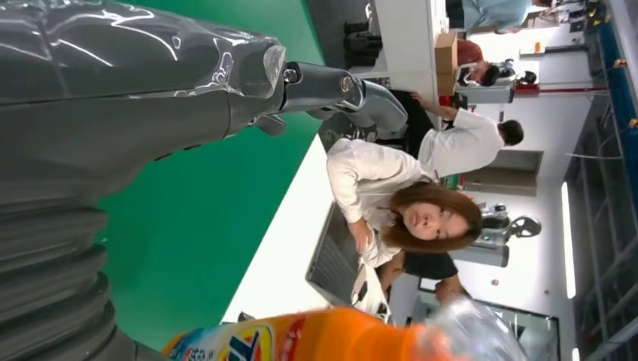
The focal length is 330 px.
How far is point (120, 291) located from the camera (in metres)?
0.40
